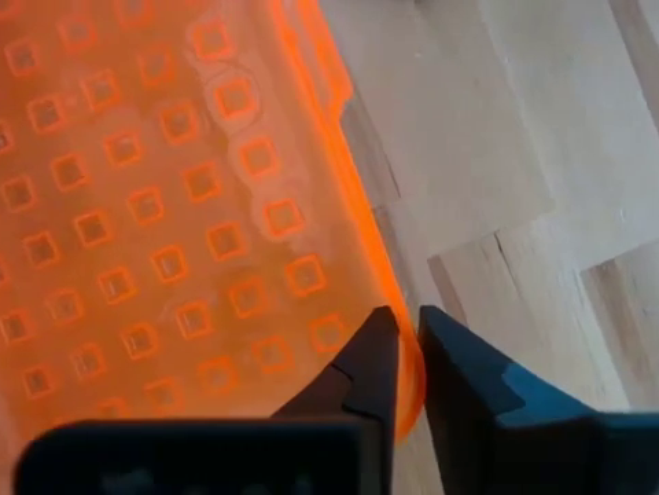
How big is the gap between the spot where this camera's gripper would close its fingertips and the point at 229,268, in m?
0.057

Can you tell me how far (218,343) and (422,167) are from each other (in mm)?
83

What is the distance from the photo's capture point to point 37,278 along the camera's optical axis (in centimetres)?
13.7

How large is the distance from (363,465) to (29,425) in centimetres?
14.1

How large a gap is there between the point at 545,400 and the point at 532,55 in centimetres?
12.6

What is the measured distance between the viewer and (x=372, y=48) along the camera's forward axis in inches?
5.65

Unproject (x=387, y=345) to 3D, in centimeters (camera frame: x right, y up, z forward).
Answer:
(1.1, -1.8, 8.1)

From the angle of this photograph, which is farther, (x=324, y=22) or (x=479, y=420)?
(x=324, y=22)

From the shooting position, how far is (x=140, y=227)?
0.442 feet

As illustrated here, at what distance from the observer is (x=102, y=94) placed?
0.442 ft

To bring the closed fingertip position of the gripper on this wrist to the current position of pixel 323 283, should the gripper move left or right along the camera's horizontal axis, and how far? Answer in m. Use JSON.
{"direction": "left", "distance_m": 0.022}

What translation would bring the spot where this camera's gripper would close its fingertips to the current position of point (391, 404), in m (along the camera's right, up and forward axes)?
(-0.011, -0.005, -0.042)

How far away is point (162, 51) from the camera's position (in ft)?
0.439

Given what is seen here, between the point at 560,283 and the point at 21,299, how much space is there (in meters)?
0.167

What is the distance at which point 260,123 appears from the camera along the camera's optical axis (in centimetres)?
13.3

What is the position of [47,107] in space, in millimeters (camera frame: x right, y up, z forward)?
(-81, 40, 136)

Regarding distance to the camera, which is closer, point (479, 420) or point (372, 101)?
point (479, 420)

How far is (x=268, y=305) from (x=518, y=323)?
3.18 inches

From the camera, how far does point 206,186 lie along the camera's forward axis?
133 mm

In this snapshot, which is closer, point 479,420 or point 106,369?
point 479,420

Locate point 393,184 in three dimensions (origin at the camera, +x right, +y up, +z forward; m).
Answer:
(0.021, 0.020, 0.143)

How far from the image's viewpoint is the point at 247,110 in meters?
0.133

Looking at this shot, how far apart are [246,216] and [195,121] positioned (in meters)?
0.031

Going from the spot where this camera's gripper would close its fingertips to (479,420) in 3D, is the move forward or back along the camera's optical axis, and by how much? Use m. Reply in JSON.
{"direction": "back", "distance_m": 0.045}

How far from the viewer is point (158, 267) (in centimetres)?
13.5
